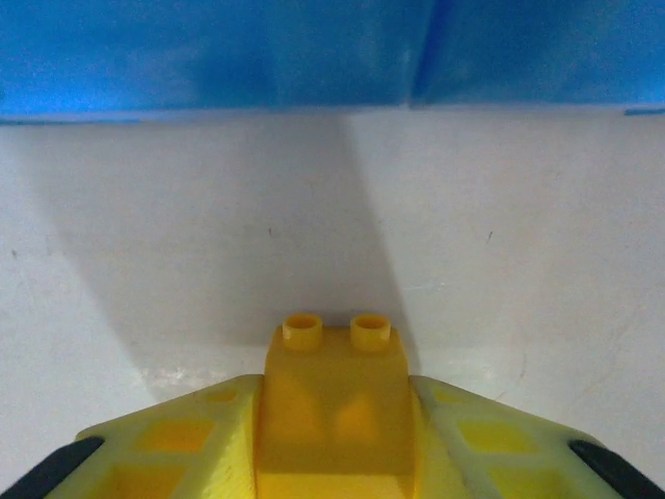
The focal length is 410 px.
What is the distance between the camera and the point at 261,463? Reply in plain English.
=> The depth of the point at 261,463 is 8.0 cm.
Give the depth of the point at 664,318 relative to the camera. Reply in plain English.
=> The z-distance from the camera to the point at 664,318 is 10.4 cm.
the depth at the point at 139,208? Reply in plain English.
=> From the lens, the point at 139,208 is about 9.7 cm away.
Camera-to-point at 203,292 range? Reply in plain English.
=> The point at 203,292 has a depth from the camera of 10.3 cm.
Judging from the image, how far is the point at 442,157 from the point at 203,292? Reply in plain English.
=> Taking depth into account, the point at 442,157 and the point at 203,292 are 6.6 cm apart.
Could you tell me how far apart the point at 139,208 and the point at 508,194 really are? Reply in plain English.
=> The point at 139,208 and the point at 508,194 are 8.7 cm apart.
